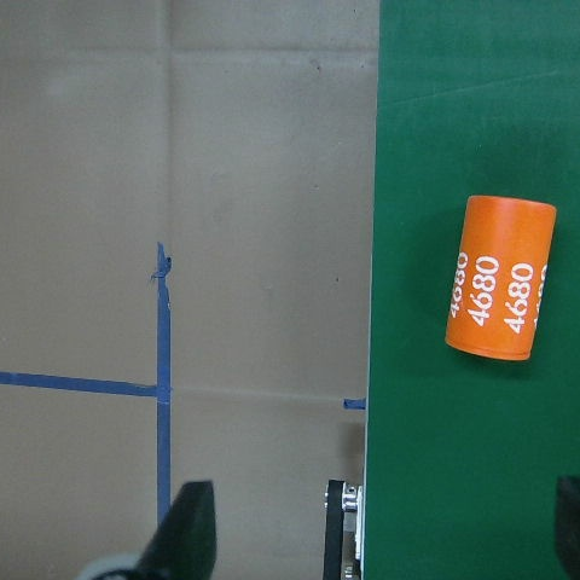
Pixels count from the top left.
I need the distance between the fingertips and the orange cylinder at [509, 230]. -> 17.2 cm.
